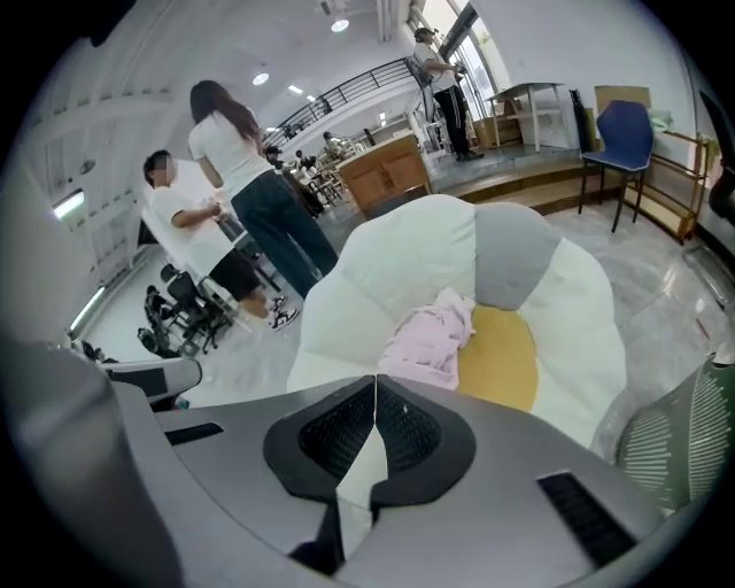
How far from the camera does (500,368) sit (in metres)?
0.335

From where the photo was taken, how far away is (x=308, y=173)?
3093 mm

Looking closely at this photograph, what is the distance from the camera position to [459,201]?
469 mm

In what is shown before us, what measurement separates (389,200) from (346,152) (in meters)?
3.269

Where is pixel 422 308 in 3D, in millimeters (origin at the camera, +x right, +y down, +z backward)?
(105, 30, -384)

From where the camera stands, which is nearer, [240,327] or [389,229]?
[389,229]

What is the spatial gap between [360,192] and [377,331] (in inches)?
43.26

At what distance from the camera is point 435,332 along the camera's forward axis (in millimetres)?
337

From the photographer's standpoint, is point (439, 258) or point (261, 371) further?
point (261, 371)

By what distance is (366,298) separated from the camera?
511 millimetres

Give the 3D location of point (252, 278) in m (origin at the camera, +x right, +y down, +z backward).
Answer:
(-0.860, -0.117, -1.059)

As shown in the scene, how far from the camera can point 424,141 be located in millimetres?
4343

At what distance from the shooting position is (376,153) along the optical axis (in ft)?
3.182

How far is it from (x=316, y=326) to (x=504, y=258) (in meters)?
0.544

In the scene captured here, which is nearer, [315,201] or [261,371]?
[261,371]

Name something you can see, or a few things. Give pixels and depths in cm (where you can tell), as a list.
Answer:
- basket [688,443]
- garment [430,340]: 33.1 cm

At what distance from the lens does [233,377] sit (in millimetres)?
1170

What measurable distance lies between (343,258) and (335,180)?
10.958ft
